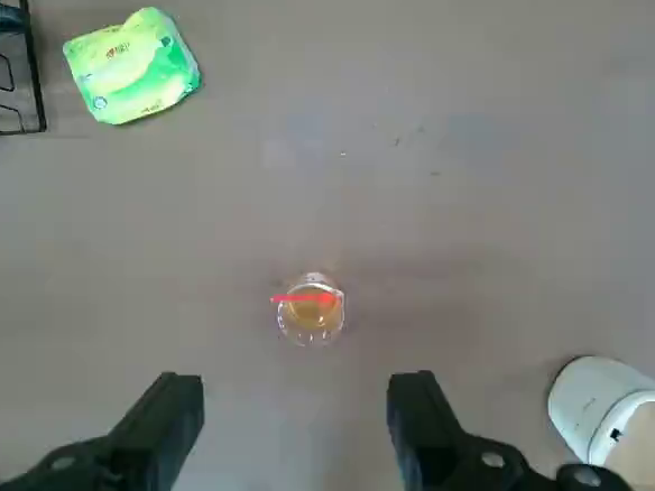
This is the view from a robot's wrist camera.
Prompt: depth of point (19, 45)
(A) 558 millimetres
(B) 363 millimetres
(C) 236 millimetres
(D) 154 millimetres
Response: A

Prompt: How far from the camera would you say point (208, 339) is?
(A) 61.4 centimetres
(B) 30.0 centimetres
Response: A

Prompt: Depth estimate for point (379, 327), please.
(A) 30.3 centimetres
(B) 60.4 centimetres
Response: B

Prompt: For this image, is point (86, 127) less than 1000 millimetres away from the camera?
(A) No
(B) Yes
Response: B

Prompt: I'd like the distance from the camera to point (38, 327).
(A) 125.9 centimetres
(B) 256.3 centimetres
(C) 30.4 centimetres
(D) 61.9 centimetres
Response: D

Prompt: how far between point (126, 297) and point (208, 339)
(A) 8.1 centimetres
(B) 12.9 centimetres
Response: B

